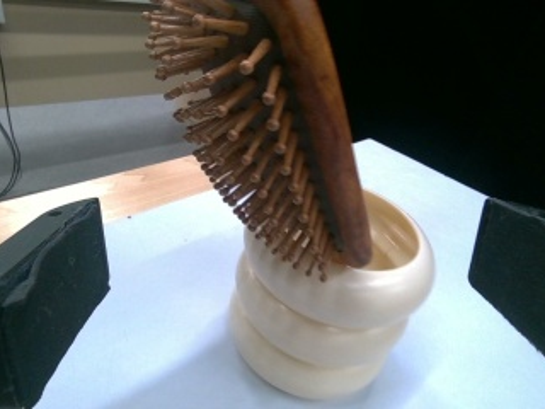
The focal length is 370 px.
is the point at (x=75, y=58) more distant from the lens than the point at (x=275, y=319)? Yes
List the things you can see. I can see a wooden hairbrush, a cream ringed container, a pale blue surface with some light wood behind it, a dark cable and two dark gripper fingers.
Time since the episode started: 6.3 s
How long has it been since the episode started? It has been 6.3 seconds since the episode started.
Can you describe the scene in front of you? A wooden hairbrush with wooden bristles is leaning into a cream-coloured, ringed container on a pale blue surface. Dark gripper fingers are visible at the left and right edges. Behind them are a strip of light wood, a grey and beige background, and a large black area.
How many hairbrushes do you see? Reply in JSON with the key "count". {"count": 1}
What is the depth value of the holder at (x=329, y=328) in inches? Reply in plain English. Close to 7.2 in.
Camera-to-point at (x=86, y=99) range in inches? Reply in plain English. I'd estimate 52.6 in.
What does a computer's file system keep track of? How files are stored and organised
